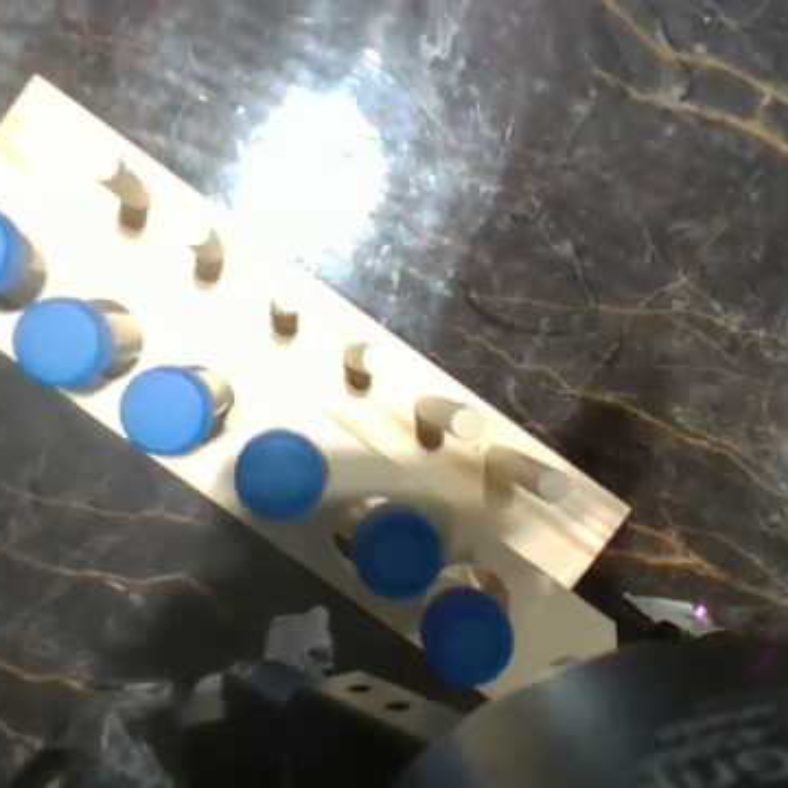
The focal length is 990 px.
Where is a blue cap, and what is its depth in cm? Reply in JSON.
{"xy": [279, 471], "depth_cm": 22.3}
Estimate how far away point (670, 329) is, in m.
0.33
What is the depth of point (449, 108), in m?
0.33
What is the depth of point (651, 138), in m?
0.33
